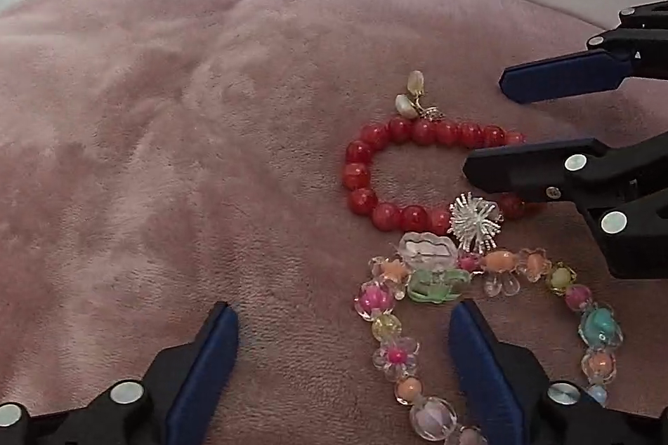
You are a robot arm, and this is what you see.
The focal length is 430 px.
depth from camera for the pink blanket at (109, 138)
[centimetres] 16.0
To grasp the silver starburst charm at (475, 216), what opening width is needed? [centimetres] 1.7
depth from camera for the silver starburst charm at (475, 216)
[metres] 0.136
